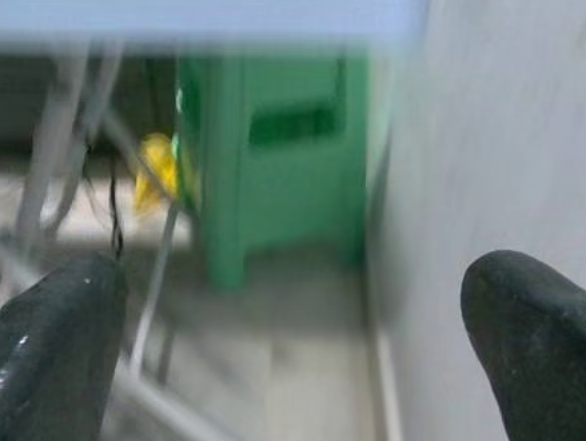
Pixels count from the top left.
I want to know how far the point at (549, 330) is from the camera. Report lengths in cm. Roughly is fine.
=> about 8 centimetres
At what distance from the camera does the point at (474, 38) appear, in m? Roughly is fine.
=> about 0.56 metres
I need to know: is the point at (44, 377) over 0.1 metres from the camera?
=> nope
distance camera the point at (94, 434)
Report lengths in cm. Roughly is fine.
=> about 8 centimetres
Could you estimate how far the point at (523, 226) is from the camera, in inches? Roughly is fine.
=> about 16 inches
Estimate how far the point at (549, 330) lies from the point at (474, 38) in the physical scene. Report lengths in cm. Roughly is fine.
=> about 54 centimetres
